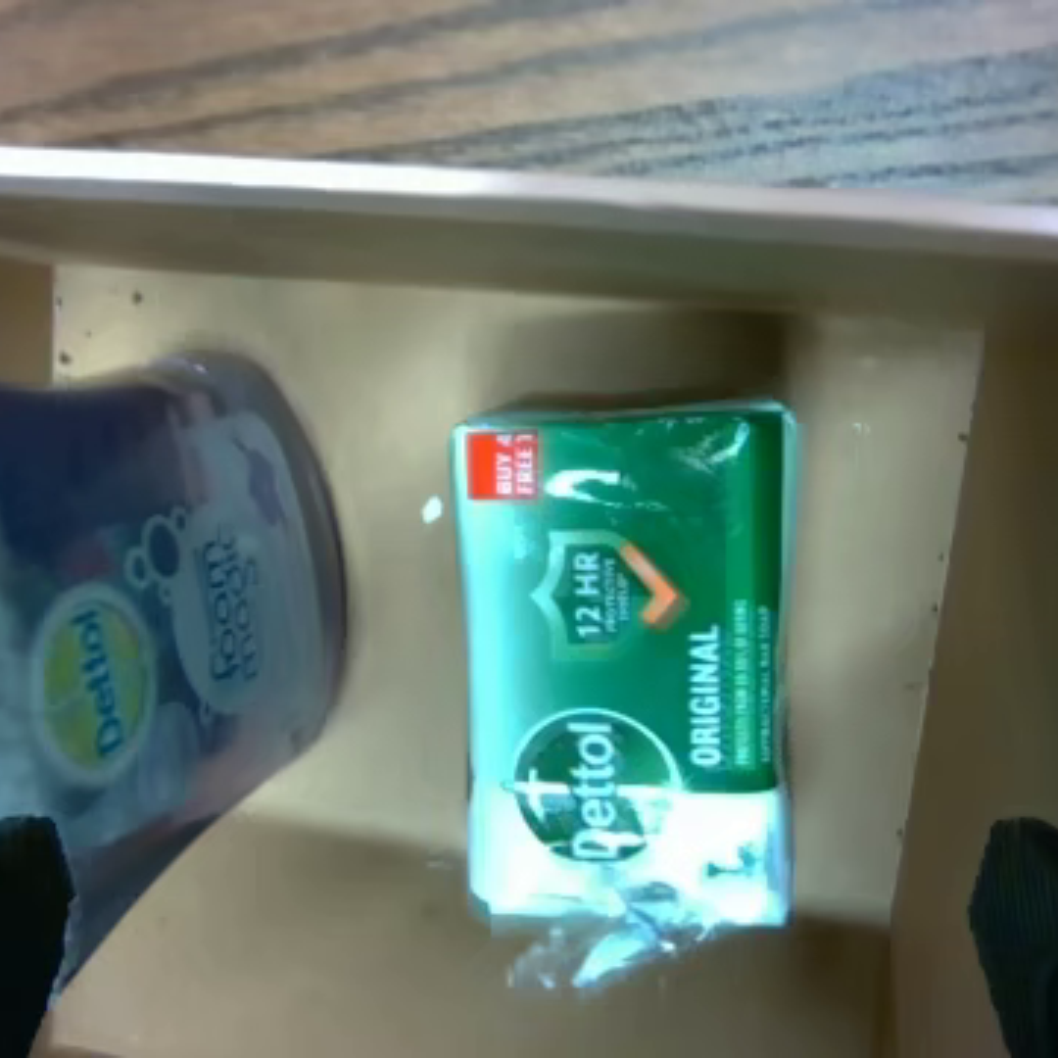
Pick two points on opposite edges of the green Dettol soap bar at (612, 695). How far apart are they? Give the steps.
Actual size ≈ 5.1 cm
Edges: (467, 701), (782, 689)
Size in the image = √((782 - 467)² + (701 - 689)²) = 315 px
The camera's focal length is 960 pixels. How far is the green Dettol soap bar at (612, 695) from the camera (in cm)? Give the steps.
Depth = focal length · actual size / size in the image = 960 · 5.1 / 315 = 15.5 cm
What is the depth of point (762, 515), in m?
0.148
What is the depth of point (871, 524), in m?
0.172
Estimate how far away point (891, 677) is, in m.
0.175
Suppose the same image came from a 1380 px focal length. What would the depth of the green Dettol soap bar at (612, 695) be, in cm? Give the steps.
Depth = focal length · actual size / size in the image = 1380 · 5.1 / 315 = 22.3 cm
